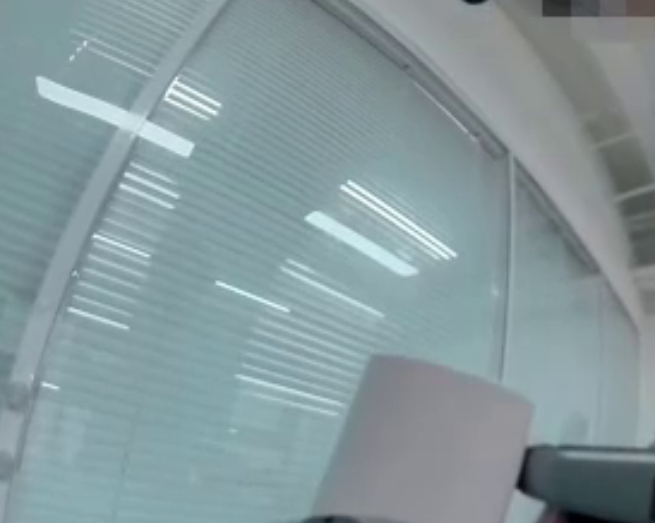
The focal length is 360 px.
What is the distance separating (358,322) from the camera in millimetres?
766

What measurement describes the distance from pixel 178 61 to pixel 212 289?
0.457 metres

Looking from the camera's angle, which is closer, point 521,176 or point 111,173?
point 111,173

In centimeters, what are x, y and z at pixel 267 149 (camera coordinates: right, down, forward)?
(-12.0, -23.1, 74.4)

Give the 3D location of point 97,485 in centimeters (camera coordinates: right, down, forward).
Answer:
(-33.5, 30.9, 39.5)

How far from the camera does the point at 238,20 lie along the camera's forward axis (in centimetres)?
80.0

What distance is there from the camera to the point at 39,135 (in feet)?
1.582

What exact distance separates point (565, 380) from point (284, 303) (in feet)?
4.545

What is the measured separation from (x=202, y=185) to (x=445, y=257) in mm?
680

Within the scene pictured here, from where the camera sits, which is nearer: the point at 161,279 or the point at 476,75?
the point at 161,279

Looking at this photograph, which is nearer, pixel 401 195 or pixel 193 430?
pixel 193 430

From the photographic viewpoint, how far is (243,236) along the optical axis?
658mm

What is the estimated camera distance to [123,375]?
1.540 ft

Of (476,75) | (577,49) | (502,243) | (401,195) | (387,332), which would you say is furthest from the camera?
(577,49)

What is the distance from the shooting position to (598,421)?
1.571m

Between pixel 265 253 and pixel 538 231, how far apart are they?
130.8 centimetres

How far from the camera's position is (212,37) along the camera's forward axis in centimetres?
73.7

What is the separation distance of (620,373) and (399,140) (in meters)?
2.160

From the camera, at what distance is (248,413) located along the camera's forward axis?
56.8cm

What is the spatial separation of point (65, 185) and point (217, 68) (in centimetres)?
40.3

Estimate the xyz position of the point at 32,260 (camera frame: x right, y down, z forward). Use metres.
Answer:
(-0.416, -0.021, 0.431)

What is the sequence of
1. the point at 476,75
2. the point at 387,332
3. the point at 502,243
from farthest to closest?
1. the point at 476,75
2. the point at 502,243
3. the point at 387,332

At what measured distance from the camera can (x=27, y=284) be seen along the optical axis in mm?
418
